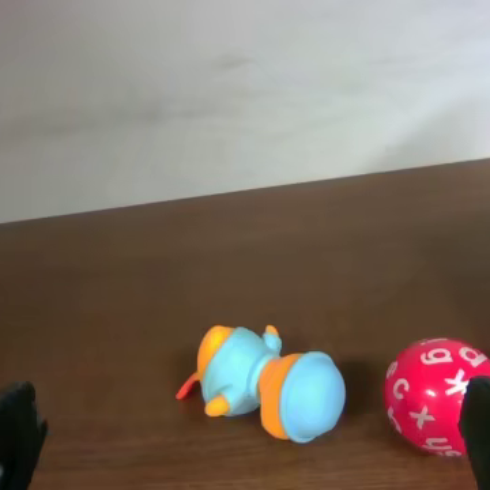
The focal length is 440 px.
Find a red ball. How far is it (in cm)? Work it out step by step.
Pixel: (432, 372)
Endpoints: (410, 441), (461, 343)
Apparent size = √((461 − 410)² + (441 − 343)²) = 110 px
True size ≈ 6.1 cm
Distance from the camera = focal length × true size ÷ apparent size = 440 × 6.1 ÷ 110 = 24.4 cm
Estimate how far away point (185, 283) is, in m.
0.447
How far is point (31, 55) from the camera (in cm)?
54.6
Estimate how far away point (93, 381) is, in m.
0.347
